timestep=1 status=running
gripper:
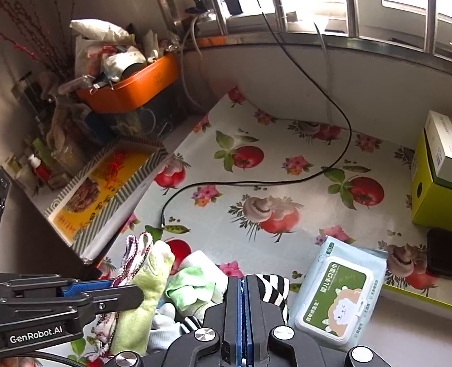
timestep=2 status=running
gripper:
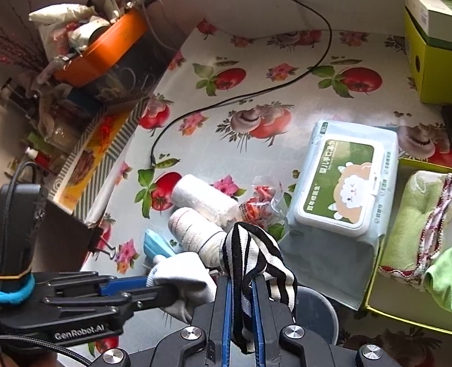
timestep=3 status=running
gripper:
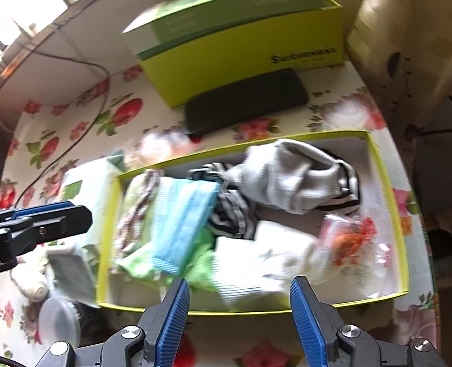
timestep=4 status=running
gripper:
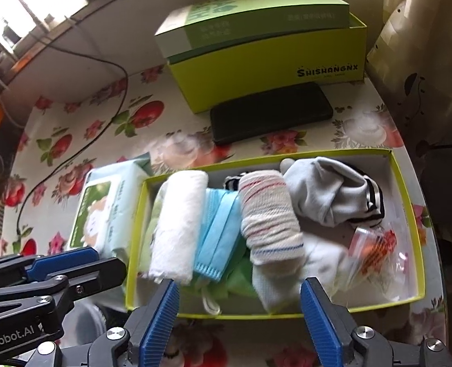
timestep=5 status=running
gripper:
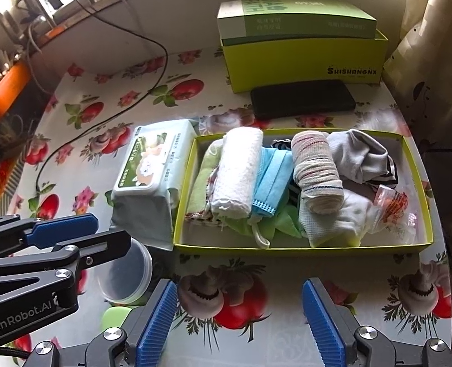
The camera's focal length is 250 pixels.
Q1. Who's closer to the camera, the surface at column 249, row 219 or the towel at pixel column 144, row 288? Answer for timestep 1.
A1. The towel at pixel column 144, row 288, it seems.

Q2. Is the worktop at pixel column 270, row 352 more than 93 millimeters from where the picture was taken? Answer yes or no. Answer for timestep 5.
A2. yes

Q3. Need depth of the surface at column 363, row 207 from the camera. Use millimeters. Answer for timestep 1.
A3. 372 millimeters.

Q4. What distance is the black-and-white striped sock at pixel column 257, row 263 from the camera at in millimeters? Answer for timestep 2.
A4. Close to 118 millimeters.

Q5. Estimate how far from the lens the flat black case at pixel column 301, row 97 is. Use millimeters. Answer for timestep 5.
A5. Somewhere near 371 millimeters.

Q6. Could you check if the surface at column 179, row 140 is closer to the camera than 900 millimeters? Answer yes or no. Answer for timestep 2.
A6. yes

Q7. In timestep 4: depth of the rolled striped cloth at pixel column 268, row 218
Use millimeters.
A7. Looks like 178 millimeters.

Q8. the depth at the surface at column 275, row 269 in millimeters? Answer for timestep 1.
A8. About 340 millimeters from the camera.

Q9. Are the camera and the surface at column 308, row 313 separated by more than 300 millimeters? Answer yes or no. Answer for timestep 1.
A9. no

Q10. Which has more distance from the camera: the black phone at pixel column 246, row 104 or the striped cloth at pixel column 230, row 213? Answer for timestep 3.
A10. The farther one is the black phone.

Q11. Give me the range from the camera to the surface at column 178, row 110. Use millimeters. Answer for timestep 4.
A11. Close to 401 millimeters.

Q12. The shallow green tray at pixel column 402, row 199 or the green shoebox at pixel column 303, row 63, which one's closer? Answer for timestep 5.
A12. The shallow green tray is closest.

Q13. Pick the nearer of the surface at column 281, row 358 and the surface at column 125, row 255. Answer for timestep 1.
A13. The surface at column 281, row 358, by the look of it.

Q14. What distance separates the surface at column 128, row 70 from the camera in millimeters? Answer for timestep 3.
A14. The depth is 494 millimeters.

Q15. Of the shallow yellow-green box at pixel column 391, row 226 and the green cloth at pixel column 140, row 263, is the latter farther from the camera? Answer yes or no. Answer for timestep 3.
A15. yes

